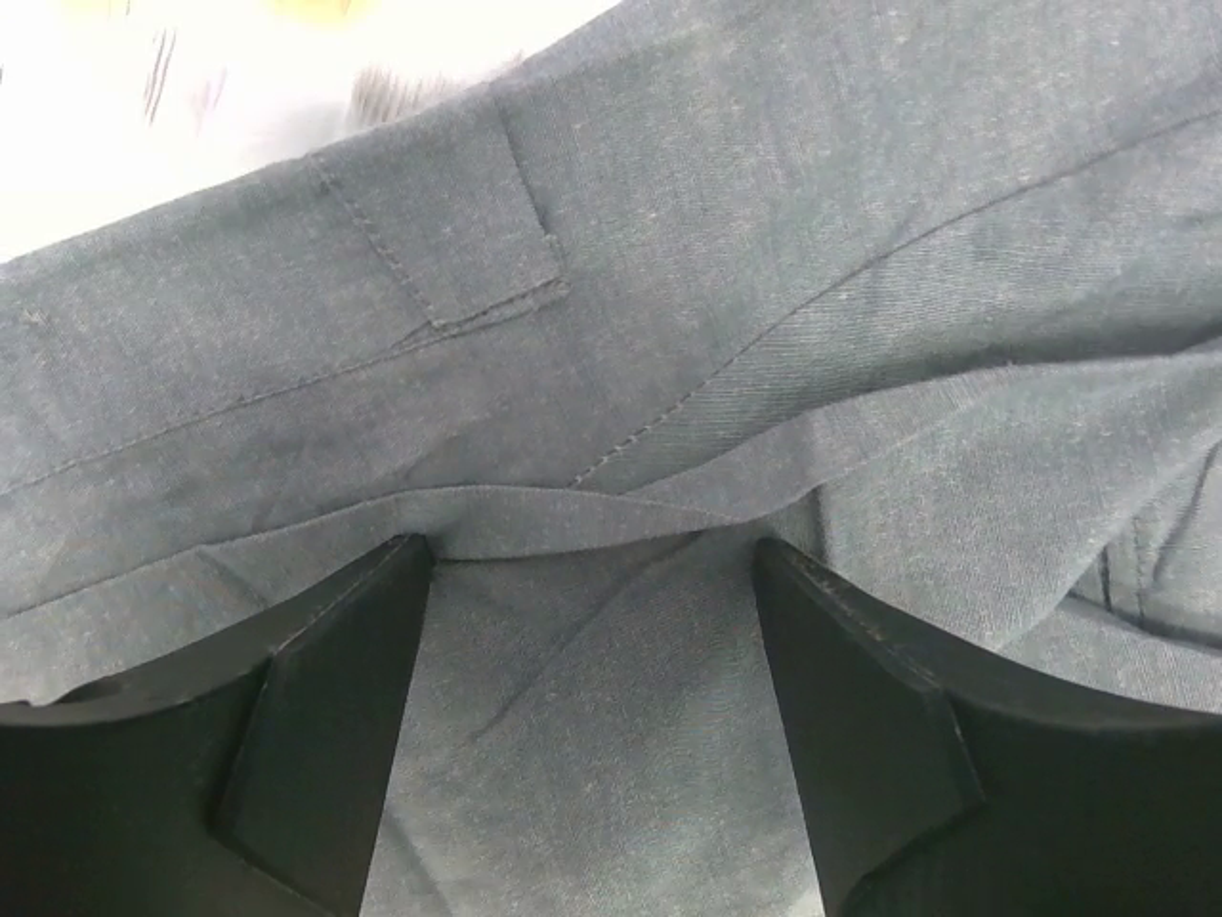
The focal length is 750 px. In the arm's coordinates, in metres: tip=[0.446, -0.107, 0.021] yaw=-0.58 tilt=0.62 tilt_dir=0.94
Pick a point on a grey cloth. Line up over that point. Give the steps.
Grey cloth: at (850, 281)
Going straight down, the gripper lands at: (589, 555)
Gap right in the image ≈ 0.048 m
Gap up in the image ≈ 0.053 m
Image right, in the arm's axes = (cos(yaw), sin(yaw)) = (cos(-0.58), sin(-0.58)) = (0.836, -0.548)
Image up, in the arm's axes = (-sin(yaw), cos(yaw)) = (0.548, 0.836)
Move = gap right · image right + gap up · image up = 0.048 · (0.836, -0.548) + 0.053 · (0.548, 0.836) = (0.069, 0.018) m
Goal = tip + move = (0.446, -0.107) + (0.069, 0.018) = (0.515, -0.089) m
Length of the move = √(0.069² + 0.018²) = 0.071 m
Lined up before moving (within 0.02 m)? 0.071 ≥ 0.02, so no
